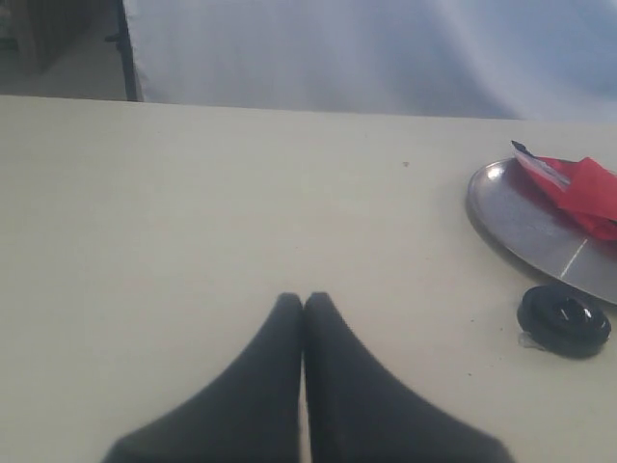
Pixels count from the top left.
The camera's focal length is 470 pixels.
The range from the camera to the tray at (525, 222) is 479 mm.
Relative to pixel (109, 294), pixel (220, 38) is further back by 518 mm.
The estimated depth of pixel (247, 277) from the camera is 370 mm.
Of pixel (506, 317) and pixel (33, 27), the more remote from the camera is pixel (33, 27).
